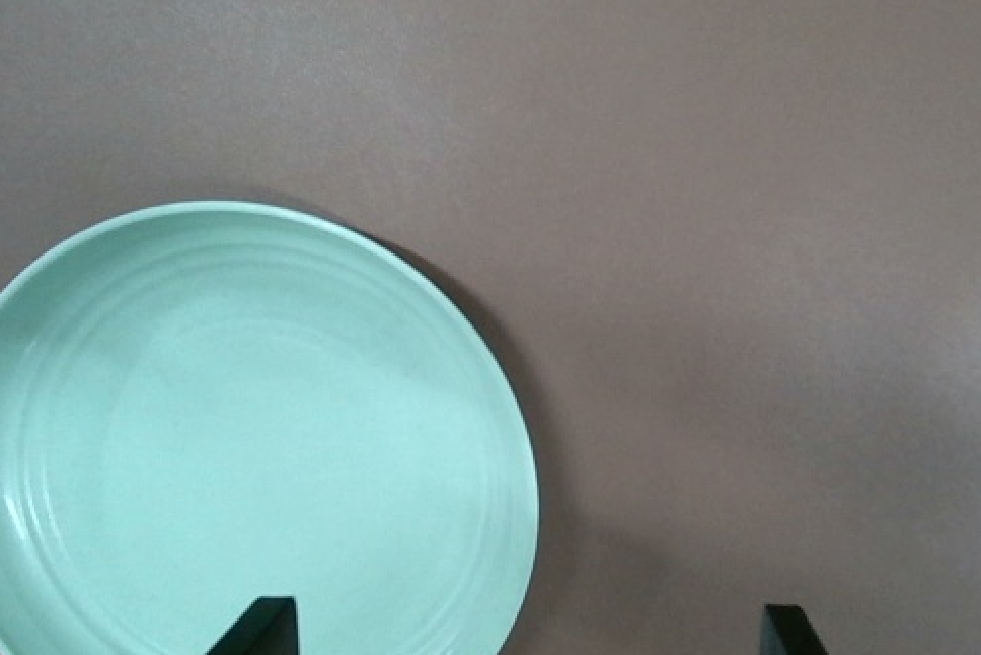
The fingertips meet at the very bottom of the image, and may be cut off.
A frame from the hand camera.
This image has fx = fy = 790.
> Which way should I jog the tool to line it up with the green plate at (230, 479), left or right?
Going by the photo, left.
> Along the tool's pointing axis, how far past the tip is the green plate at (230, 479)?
About 4.6 in along the axis.
